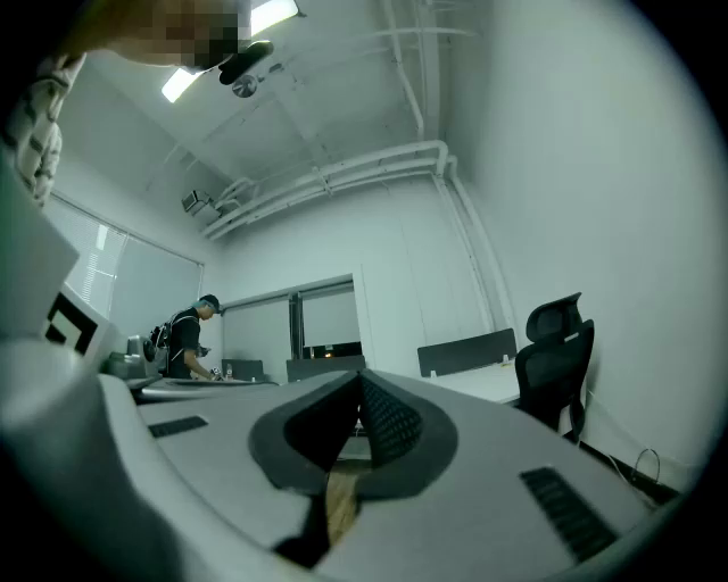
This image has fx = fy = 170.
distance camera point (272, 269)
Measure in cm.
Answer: I'd estimate 203.0 centimetres.
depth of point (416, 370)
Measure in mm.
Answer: Close to 1343 millimetres.
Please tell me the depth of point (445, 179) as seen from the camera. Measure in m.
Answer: Estimated at 1.710 metres.
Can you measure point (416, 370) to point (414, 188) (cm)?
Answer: I get 191.7 centimetres.
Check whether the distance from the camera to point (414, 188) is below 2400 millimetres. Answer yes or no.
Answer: Yes.
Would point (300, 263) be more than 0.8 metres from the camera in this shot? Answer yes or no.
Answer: Yes.
